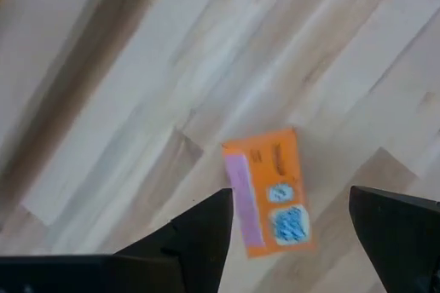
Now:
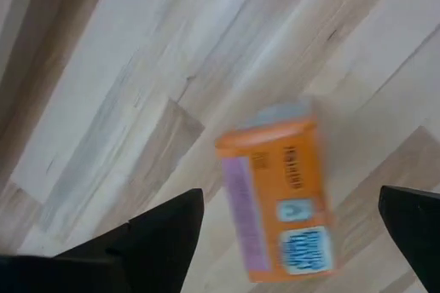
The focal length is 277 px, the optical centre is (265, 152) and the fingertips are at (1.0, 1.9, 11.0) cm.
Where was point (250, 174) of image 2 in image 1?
[248, 167]
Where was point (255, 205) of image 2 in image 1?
[252, 191]
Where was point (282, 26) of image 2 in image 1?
[268, 72]
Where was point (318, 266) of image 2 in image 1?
[299, 236]
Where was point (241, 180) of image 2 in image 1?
[241, 171]
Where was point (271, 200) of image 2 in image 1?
[263, 186]
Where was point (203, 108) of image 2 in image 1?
[203, 136]
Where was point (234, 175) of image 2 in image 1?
[235, 168]
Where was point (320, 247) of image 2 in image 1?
[300, 222]
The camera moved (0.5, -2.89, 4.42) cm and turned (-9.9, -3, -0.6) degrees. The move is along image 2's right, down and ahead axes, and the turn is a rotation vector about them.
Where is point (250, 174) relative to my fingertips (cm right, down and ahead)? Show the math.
In image 1: (248, 167)
Lens distortion: small
Corrected for the turn = (248, 167) rotated by (9.9, 3, 0.6) degrees = (263, 119)
Disparity in y = 119 − 174 = -55 px
Pixels from centre = 119 − 152 = -33 px
Depth = (focal length × move down − pixels from centre × move ahead) / disparity = (277 × (-2.89) − (-33) × 4.42) / (-55) = (-800.53 − (-145.86)) / (-55) = -654.67 / (-55) = 11.9 cm
Right of the camera = (x − centre x) × depth / focal length = (250 − 265) × 11.9 / 277 = -0.6 cm
Down from the camera = (y − centre y) × depth / focal length = (174 − 152) × 11.9 / 277 = 0.9 cm
From the fingertips = (right, down, depth) − fingertips = (-0.6, 0.9, 11.9) − (1.0, 1.9, 11.0) = (-1.6, -1.0, 0.9) cm
Would the fingertips close on that exact spot? maybe
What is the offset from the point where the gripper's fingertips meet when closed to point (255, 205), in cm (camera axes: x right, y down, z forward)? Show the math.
In image 1: (252, 191)
Lens distortion: small
Corrected for the turn = (252, 191) rotated by (9.9, 3, 0.6) degrees = (266, 143)
Disparity in y = 143 − 205 = -62 px
Pixels from centre = 143 − 152 = -9 px
Depth = (focal length × move down − pixels from centre × move ahead) / disparity = (277 × (-2.89) − (-9) × 4.42) / (-62) = (-800.53 − (-39.78)) / (-62) = -760.75 / (-62) = 12.3 cm
Right of the camera = (x − centre x) × depth / focal length = (255 − 265) × 12.3 / 277 = -0.4 cm
Down from the camera = (y − centre y) × depth / focal length = (205 − 152) × 12.3 / 277 = 2.4 cm
From the fingertips = (right, down, depth) − fingertips = (-0.4, 2.4, 12.3) − (1.0, 1.9, 11.0) = (-1.4, 0.5, 1.3) cm
Would the fingertips close on that exact spot? maybe
